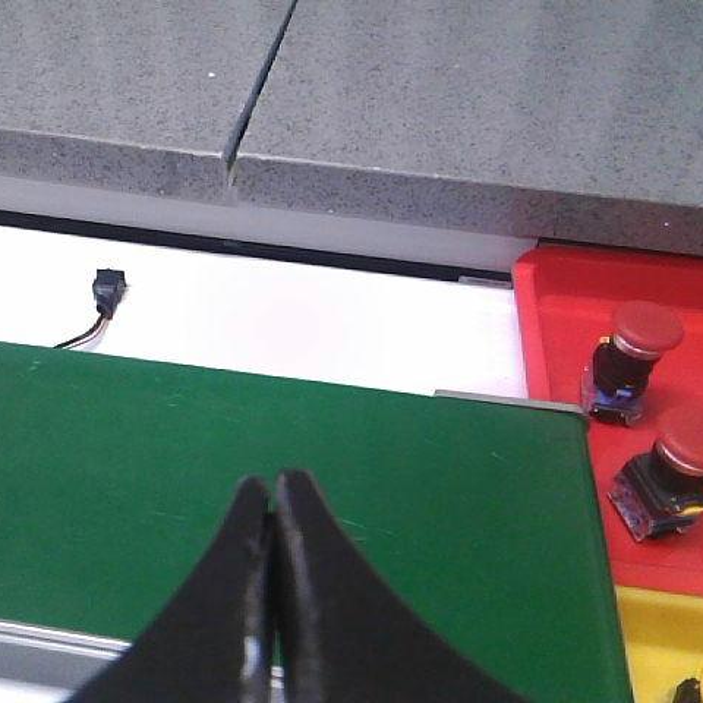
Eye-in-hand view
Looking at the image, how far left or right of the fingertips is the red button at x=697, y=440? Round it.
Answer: right: 20 centimeters
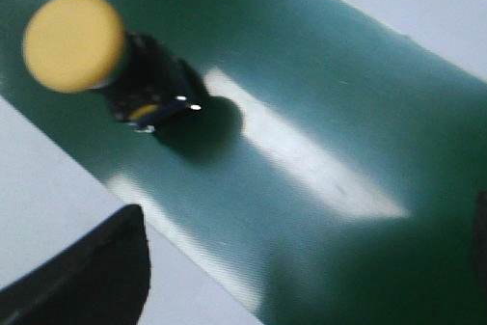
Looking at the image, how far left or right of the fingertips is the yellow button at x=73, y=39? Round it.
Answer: left: 7 centimeters
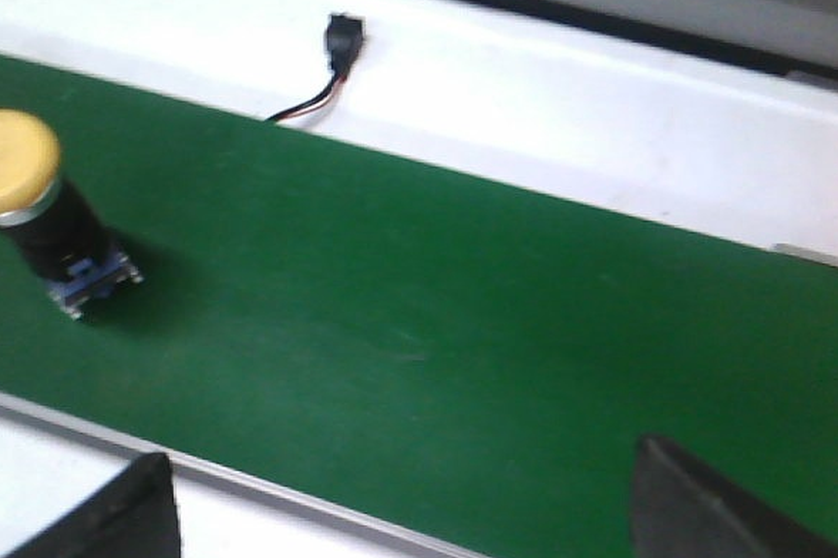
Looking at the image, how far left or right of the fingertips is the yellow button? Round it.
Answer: left: 12 centimeters
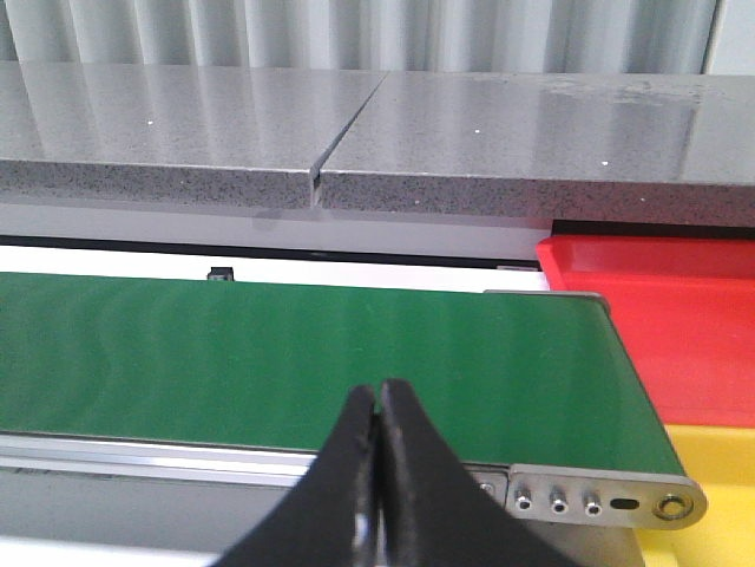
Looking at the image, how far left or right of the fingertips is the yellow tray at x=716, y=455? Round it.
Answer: right: 19 centimeters
